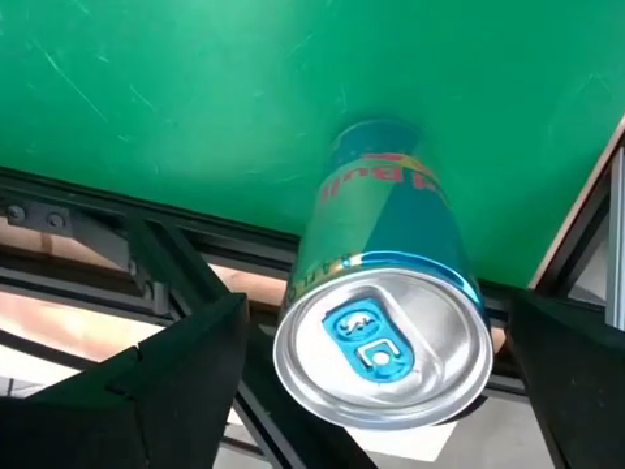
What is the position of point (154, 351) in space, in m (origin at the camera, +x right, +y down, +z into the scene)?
(-0.027, 0.020, 0.074)

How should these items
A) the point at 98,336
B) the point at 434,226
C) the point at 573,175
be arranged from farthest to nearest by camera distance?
the point at 98,336 > the point at 573,175 > the point at 434,226

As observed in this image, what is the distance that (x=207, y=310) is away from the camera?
0.312 ft

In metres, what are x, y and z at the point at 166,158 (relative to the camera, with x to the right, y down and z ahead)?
(-0.081, -0.042, 0.241)

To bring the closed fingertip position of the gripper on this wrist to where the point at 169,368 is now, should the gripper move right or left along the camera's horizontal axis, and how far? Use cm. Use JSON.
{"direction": "left", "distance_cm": 4.0}

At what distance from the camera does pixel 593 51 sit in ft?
0.690

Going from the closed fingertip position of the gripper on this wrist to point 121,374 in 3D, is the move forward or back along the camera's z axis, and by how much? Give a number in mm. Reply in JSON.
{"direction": "back", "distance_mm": 43}

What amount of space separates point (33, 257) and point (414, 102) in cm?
23.9

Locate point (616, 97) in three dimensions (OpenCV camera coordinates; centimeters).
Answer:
(16.8, -7.6, 22.1)

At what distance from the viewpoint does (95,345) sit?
29.1 cm

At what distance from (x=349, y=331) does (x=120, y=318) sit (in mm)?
199

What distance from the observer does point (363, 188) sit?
15.5cm

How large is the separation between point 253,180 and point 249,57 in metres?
0.066

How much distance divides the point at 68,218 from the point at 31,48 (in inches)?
3.32

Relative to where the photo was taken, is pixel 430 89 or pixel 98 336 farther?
pixel 98 336

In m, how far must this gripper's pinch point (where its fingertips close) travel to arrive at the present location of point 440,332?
0.031

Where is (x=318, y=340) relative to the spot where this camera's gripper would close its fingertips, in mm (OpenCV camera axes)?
(-16, 12, 20)

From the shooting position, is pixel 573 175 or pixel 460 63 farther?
pixel 573 175

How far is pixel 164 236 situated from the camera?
0.774 ft

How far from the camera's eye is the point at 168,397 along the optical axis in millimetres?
68

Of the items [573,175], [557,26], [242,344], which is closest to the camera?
[242,344]

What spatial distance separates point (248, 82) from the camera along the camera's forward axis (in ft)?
0.725

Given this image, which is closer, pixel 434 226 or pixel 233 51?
pixel 434 226

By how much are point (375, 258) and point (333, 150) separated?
11.4 cm

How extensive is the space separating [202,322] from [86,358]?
0.841 feet

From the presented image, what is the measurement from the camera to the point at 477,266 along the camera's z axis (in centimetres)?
27.5

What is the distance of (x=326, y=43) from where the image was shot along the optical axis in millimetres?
211
